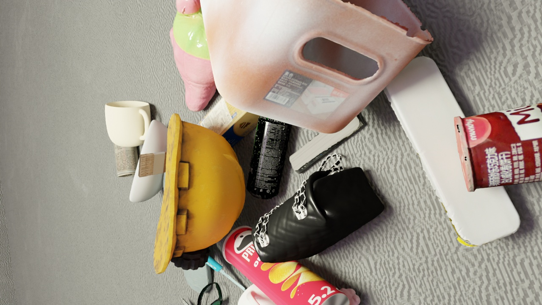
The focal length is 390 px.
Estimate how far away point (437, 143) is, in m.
0.388
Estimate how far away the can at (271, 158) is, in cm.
61.1
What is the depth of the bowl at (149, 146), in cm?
81.9
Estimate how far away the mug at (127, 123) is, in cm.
90.2
